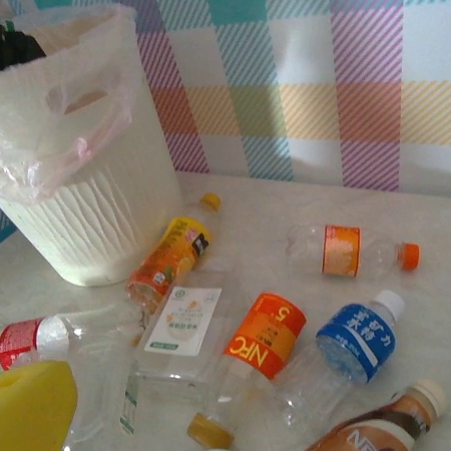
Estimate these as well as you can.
- Given the bin seen at [79, 210] and the blue-label bottle seen at [354, 340], which one is farther from the end-effector's fingertips?
A: the blue-label bottle
B: the bin
- B
- Euclidean distance to the gripper's fingertips: which is larger, that of the orange-label bottle seen at [267, 338] or that of the brown-label bottle seen at [374, 441]? Name the object.
A: the brown-label bottle
B: the orange-label bottle
- B
